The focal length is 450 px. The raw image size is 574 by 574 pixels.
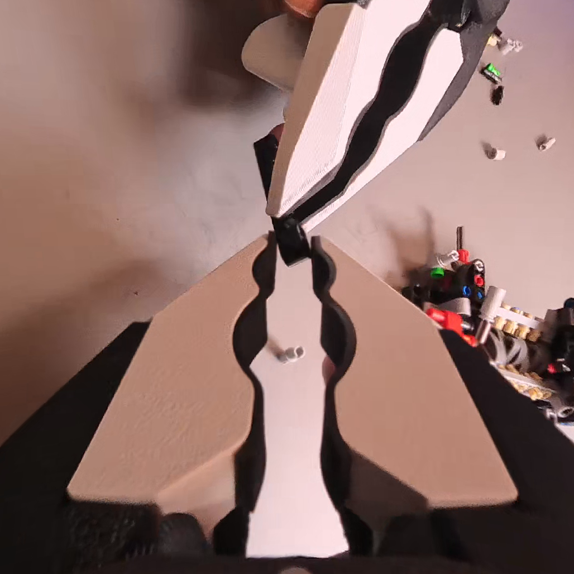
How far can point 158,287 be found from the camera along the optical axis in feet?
0.587

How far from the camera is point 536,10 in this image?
1.248 ft

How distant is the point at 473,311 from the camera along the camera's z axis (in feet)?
0.696

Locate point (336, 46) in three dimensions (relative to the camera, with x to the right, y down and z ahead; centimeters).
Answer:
(1.5, -7.0, 12.8)

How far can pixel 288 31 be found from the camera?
0.514 ft

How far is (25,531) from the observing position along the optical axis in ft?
0.199

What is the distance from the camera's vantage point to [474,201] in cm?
27.2

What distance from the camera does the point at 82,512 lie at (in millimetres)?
63

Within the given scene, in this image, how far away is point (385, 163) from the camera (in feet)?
0.530

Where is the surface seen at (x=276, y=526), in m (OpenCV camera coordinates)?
(-0.003, 0.089, 0.170)

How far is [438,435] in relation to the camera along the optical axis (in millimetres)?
72

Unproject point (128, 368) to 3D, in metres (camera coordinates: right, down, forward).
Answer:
(-0.029, 0.015, 0.085)

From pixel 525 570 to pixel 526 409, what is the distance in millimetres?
28
